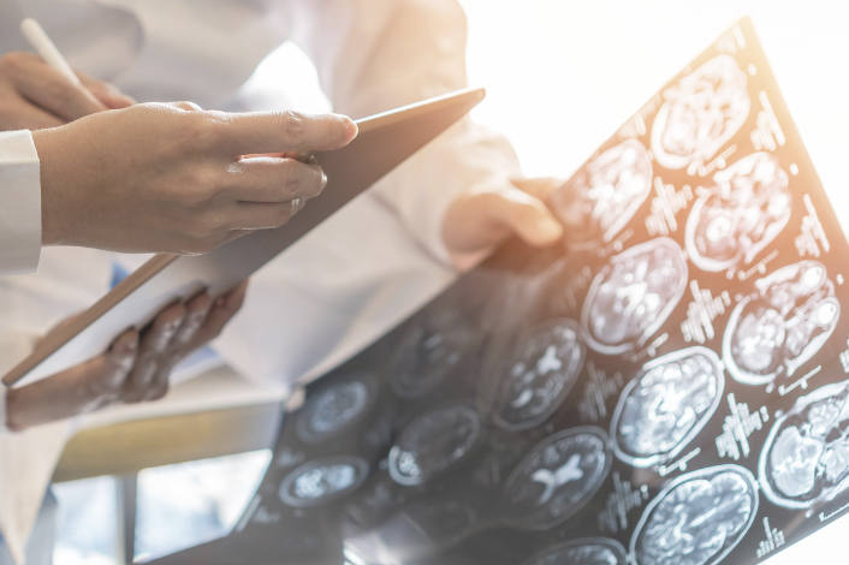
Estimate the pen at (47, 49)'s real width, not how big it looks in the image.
1 centimeter
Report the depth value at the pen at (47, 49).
86 centimeters
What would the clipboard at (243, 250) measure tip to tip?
31 centimeters
